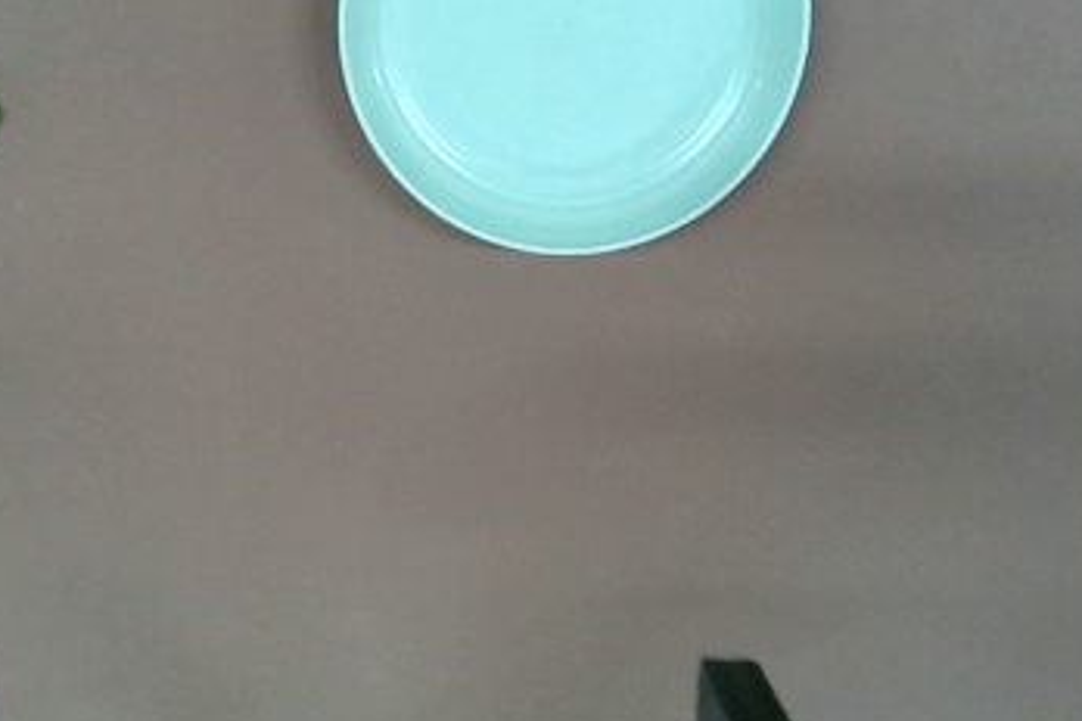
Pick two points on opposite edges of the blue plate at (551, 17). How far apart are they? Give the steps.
Actual span ≈ 19.8 cm
Opposite edges: (340, 17), (809, 17)
Apparent span = 809 - 340 = 469 px
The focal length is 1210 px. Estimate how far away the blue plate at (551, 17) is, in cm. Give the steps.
Distance = focal length * actual span / apparent span = 1210 * 19.8 / 469 = 51.1 cm
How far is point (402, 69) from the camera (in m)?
0.531
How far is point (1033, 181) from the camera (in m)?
0.549
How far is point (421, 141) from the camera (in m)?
0.538
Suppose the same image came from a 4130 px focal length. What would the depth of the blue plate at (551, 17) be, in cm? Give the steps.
Distance = focal length * actual span / apparent span = 4130 * 19.8 / 469 = 174.4 cm
